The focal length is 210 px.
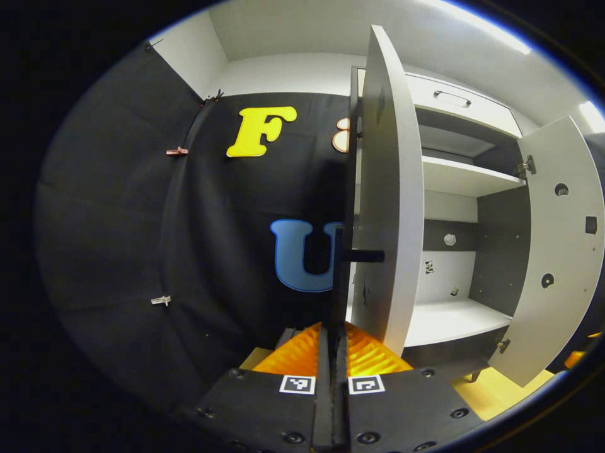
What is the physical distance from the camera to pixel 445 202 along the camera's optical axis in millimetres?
196

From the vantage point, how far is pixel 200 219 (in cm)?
22.7

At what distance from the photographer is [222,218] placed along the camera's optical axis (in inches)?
8.63

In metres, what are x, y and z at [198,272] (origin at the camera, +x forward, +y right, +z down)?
(0.228, -0.135, 0.065)

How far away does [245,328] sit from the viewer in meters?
0.223

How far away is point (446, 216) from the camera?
7.76 inches

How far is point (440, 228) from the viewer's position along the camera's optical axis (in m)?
0.199

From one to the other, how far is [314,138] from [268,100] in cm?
9.4

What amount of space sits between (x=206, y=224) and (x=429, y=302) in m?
0.297

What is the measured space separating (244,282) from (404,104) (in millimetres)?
242

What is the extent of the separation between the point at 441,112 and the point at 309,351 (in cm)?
21.7

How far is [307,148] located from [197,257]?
200 millimetres

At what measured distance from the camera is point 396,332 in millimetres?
84

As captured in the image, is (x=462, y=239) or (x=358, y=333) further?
(x=462, y=239)

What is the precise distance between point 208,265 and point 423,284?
0.265 metres

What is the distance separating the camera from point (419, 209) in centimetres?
8.0

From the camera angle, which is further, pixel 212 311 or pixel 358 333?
pixel 212 311

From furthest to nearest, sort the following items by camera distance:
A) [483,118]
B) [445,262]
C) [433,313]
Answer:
[445,262]
[433,313]
[483,118]

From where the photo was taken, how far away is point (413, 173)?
8.1cm

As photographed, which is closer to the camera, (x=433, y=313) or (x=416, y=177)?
(x=416, y=177)

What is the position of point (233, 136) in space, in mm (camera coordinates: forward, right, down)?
(224, -92, -128)

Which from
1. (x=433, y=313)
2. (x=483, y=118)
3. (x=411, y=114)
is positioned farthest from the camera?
(x=433, y=313)

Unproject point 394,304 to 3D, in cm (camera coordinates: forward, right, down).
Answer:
(8.3, 4.3, 4.3)
